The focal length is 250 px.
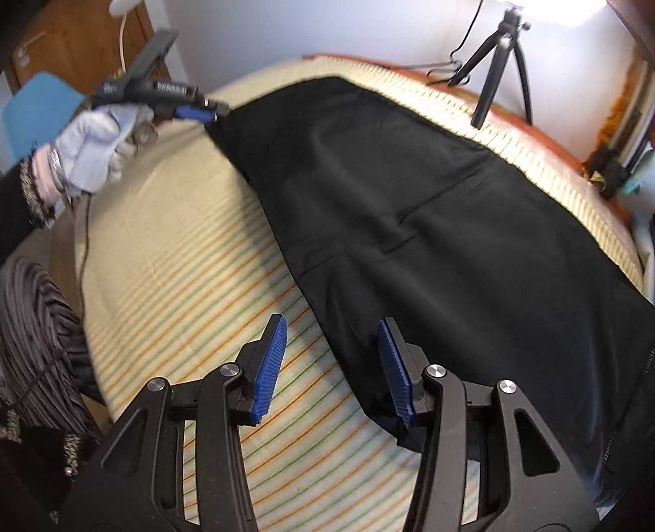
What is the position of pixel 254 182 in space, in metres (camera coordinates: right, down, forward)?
(-0.067, -0.076, 0.211)

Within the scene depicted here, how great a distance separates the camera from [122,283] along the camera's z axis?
195 millimetres

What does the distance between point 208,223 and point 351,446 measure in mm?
216

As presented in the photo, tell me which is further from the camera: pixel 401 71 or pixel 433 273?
pixel 401 71

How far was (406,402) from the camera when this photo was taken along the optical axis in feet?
0.232

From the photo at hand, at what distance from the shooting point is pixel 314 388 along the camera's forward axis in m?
0.147

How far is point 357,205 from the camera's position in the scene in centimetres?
17.9

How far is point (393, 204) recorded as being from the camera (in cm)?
18.2

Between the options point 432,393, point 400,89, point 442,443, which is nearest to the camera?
point 442,443

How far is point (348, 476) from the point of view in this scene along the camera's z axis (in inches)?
4.64

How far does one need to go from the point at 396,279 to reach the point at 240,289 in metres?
0.114

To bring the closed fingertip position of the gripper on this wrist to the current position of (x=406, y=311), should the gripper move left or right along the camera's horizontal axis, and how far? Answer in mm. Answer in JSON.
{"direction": "right", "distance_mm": 44}

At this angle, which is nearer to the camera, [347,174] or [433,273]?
[433,273]

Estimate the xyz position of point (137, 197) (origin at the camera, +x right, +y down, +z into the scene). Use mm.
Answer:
(-251, -90, 249)

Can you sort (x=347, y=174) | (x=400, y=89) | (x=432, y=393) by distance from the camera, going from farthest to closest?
(x=400, y=89) → (x=347, y=174) → (x=432, y=393)

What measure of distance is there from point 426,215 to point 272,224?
116 millimetres

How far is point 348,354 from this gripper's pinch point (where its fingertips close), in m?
0.018

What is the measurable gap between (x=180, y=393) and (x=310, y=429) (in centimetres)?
9.7

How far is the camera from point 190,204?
227mm

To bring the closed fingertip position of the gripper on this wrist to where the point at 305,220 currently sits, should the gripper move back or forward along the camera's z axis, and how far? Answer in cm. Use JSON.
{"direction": "forward", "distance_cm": 5.0}

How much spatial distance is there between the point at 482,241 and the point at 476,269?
27 millimetres

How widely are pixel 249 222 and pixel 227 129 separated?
16.0cm

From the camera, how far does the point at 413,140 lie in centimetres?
22.0

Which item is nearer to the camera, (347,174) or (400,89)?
(347,174)

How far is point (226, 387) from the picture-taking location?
2.77 inches

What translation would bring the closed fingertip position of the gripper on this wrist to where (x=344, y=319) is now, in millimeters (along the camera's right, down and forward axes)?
(8, -6, 15)

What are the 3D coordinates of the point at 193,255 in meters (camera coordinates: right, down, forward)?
(-0.121, -0.010, 0.200)
